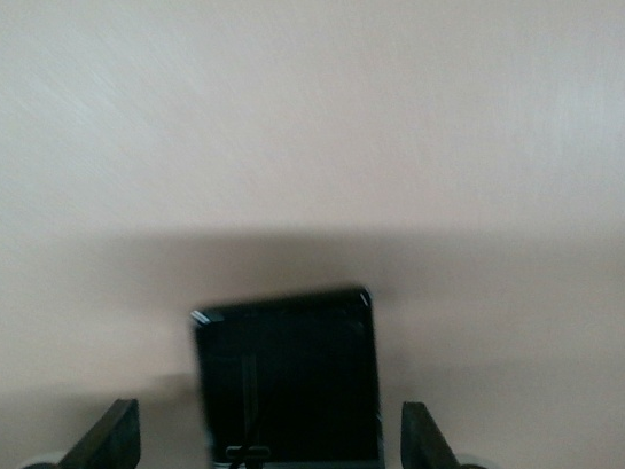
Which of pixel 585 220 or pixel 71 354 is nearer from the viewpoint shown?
pixel 71 354

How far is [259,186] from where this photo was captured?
0.175 meters

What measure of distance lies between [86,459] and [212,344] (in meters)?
0.060

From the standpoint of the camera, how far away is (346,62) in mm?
171

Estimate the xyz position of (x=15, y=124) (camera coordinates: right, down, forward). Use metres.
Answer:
(-0.106, -0.039, 0.156)

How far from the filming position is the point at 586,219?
19.8 cm

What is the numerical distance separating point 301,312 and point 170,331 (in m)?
0.053

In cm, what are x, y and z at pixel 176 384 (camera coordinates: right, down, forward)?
(-5.5, 6.1, 17.6)

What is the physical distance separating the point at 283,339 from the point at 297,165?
0.223ft

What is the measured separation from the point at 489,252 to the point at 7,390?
202 millimetres

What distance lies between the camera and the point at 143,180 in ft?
0.546

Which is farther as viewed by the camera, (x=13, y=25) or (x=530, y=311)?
(x=530, y=311)

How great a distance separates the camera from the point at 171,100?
0.165m

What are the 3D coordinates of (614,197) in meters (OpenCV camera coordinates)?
(0.133, -0.016, 0.199)

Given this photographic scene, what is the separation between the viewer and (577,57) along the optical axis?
187 millimetres

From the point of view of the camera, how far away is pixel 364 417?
17.6 cm

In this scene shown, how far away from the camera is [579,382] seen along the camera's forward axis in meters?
0.207

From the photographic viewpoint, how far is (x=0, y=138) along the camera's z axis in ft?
0.509

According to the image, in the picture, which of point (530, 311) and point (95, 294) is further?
point (530, 311)

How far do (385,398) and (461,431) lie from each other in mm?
40

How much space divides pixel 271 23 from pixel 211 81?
32 millimetres
